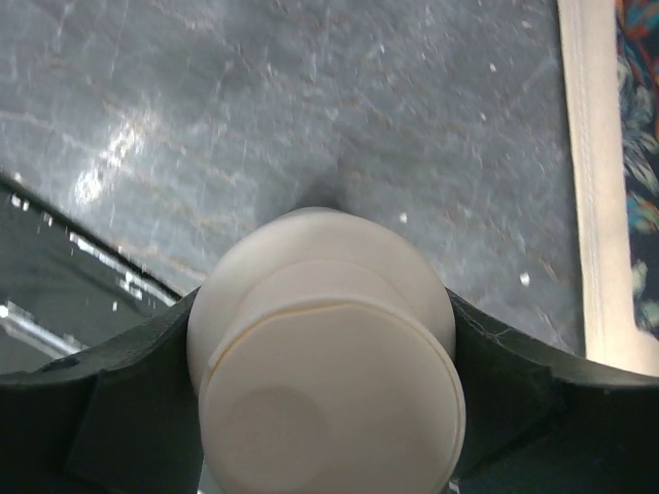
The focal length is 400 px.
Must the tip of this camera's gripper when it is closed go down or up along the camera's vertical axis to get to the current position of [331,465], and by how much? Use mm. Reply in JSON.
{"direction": "down", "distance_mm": 24}

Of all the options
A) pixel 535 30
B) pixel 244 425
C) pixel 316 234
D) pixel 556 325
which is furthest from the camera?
pixel 556 325

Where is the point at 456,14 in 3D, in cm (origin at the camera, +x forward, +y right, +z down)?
(21.1, 6.7, -12.4)

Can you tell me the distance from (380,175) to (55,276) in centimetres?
19.6

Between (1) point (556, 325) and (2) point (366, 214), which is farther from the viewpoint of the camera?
(1) point (556, 325)

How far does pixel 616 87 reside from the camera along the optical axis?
8.64 inches

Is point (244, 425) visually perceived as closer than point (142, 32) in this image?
Yes

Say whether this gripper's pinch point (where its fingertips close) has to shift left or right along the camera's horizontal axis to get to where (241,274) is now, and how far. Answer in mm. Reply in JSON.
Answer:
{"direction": "left", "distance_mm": 20}

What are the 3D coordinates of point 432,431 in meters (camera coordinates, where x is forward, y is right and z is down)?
(0.076, 0.020, 0.035)

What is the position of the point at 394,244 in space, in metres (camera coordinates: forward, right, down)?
(0.108, 0.018, -0.001)

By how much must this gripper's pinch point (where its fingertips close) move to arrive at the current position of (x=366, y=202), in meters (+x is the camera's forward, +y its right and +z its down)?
(0.089, 0.023, -0.044)

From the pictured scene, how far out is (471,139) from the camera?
0.765 ft

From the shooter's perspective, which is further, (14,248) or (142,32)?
(14,248)

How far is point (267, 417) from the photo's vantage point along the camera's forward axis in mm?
73

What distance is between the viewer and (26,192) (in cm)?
21.5

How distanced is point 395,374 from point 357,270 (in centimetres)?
2.3

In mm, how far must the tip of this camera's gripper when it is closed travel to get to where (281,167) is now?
102

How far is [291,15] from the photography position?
202 millimetres

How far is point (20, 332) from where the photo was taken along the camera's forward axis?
235 mm

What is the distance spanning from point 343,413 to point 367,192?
0.175 metres

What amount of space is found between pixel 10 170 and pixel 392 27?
0.705 feet

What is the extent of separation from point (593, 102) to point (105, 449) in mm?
278

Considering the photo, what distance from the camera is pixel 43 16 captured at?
0.624ft

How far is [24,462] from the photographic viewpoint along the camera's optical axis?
5.3 centimetres

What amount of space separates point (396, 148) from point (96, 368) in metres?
0.195

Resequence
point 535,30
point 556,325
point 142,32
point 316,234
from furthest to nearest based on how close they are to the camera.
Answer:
point 556,325 → point 535,30 → point 142,32 → point 316,234

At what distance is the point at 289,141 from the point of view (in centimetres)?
22.2
